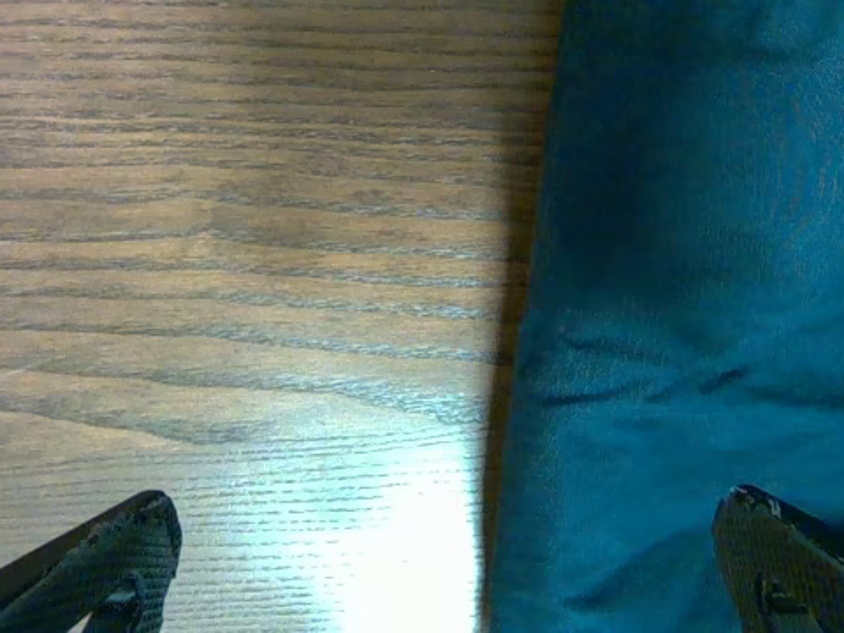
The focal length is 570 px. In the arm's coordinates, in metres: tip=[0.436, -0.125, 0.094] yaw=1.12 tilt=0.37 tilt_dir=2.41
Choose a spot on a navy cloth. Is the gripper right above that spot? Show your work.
Navy cloth: at (771, 264)
Going straight down, the gripper lands at: (415, 385)
Offset right in the image ~ 0.124 m
Offset up in the image ~ 0.042 m
Image right, in the arm's axes = (cos(yaw), sin(yaw)) = (cos(1.12), sin(1.12)) = (0.436, 0.900)
Image up, in the arm's axes = (-sin(yaw), cos(yaw)) = (-0.900, 0.436)
Move = offset right * image right + offset up * image up = 0.124 * (0.436, 0.900) + 0.042 * (-0.900, 0.436) = (0.016, 0.130) m
New position = tip + move = (0.436, -0.125) + (0.016, 0.130) = (0.452, 0.005) m
Length of the move = sqrt(0.016**2 + 0.130**2) = 0.131 m
Lined up (within 0.02 m)? 0.131 >= 0.02, so no
